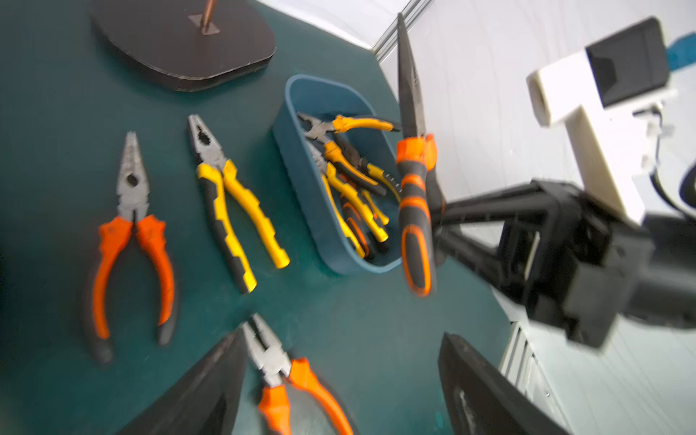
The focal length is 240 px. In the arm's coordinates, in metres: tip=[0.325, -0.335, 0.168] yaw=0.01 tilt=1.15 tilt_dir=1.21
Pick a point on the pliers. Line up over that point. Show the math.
Pliers: pixel (269, 357)
Spot straight below the gripper: (225, 360)
Gap right in the image ~ 0.031 m
Gap up in the image ~ 0.003 m
Image right, in the arm's axes = (cos(yaw), sin(yaw)) = (cos(0.01), sin(0.01)) = (1.000, 0.010)
Image up, in the arm's axes = (-sin(yaw), cos(yaw)) = (-0.010, 1.000)
Move = gap right * image right + gap up * image up = 0.031 * (1.000, 0.010) + 0.003 * (-0.010, 1.000) = (0.031, 0.003) m
Target = tip + move = (0.325, -0.335) + (0.031, 0.003) = (0.356, -0.332) m
Length of the move = sqrt(0.031**2 + 0.003**2) = 0.031 m
Lined up to begin with (within 0.02 m)? 0.031 >= 0.02, so no
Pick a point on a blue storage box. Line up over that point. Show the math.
Blue storage box: pixel (320, 97)
Spot straight below the gripper: (225, 360)
Gap right in the image ~ 0.042 m
Gap up in the image ~ 0.301 m
Image right, in the arm's axes = (cos(yaw), sin(yaw)) = (cos(0.01), sin(0.01)) = (1.000, 0.010)
Image up, in the arm's axes = (-sin(yaw), cos(yaw)) = (-0.010, 1.000)
Move = gap right * image right + gap up * image up = 0.042 * (1.000, 0.010) + 0.301 * (-0.010, 1.000) = (0.039, 0.301) m
Target = tip + move = (0.325, -0.335) + (0.039, 0.301) = (0.364, -0.034) m
Length of the move = sqrt(0.039**2 + 0.301**2) = 0.304 m
Lined up to begin with (within 0.02 m)? 0.304 >= 0.02, so no
